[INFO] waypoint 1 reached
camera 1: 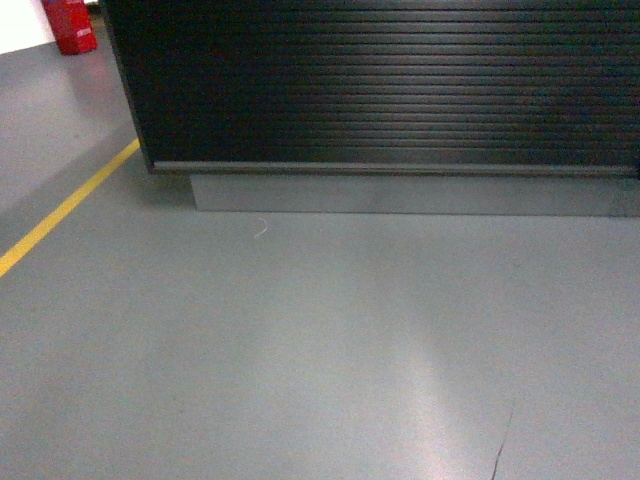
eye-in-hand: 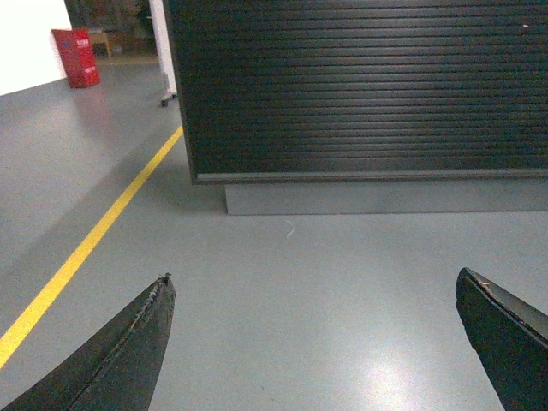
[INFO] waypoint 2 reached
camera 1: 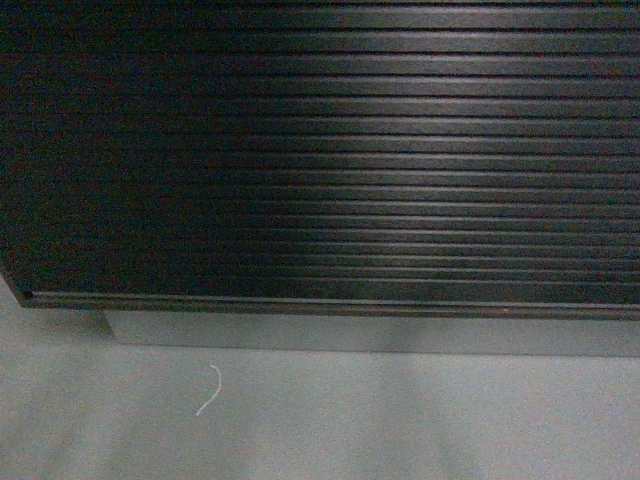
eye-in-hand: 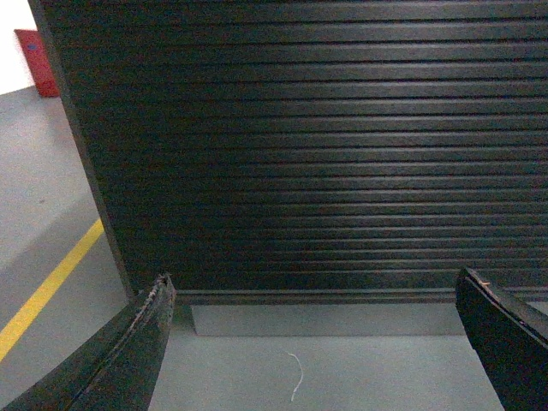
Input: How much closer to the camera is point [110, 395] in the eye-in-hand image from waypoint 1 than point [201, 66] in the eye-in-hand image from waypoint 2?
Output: 36.6 centimeters
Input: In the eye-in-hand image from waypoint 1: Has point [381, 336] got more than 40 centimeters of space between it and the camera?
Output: yes
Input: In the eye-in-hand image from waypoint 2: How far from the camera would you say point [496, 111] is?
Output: 46.0 centimeters
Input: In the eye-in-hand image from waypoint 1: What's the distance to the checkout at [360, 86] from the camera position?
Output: 93.7 centimeters
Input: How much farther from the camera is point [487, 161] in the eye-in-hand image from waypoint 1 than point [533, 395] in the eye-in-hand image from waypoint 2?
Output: 97.1 centimeters
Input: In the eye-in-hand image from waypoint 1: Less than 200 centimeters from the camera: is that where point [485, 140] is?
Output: yes
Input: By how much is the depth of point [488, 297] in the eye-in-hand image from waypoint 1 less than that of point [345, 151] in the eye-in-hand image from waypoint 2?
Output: 40.4 centimeters
